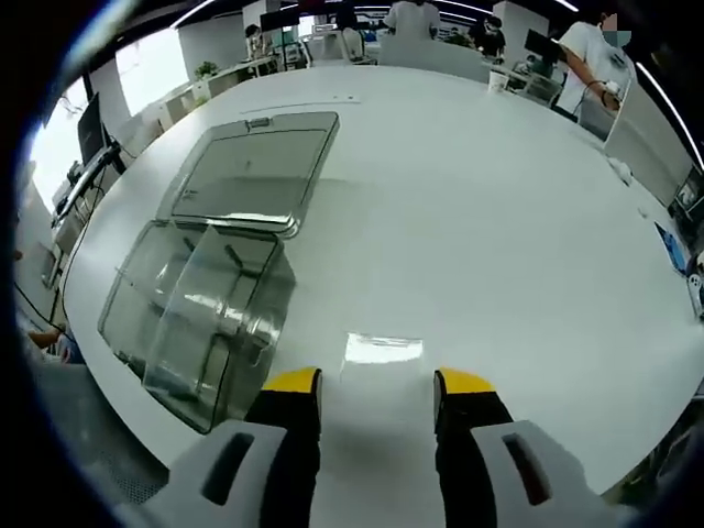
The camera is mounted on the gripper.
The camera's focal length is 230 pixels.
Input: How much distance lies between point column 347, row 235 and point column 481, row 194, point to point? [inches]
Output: 5.8 in or so.
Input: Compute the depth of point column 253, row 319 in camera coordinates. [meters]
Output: It's about 0.102 m away.
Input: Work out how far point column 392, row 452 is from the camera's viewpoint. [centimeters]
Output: It's 10.1 cm away.
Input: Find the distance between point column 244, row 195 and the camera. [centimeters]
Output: Somewhere near 14.8 cm.
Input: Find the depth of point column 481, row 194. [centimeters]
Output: 21.5 cm.
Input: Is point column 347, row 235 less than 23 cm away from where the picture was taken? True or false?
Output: True
